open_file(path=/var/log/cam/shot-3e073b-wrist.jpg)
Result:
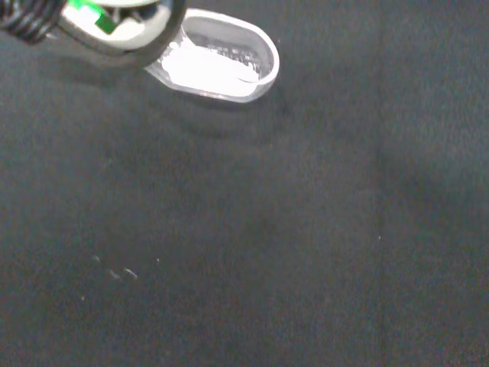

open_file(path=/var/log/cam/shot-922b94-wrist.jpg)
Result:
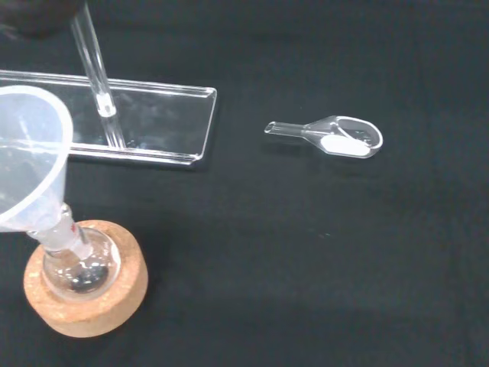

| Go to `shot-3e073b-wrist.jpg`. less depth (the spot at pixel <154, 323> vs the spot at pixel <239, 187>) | The spot at pixel <154, 323> |
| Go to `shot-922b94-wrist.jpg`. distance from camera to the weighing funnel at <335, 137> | 43 cm |
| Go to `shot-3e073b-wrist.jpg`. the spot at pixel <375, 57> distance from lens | 23 cm |
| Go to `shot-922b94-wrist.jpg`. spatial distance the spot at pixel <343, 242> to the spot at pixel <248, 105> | 18 cm |
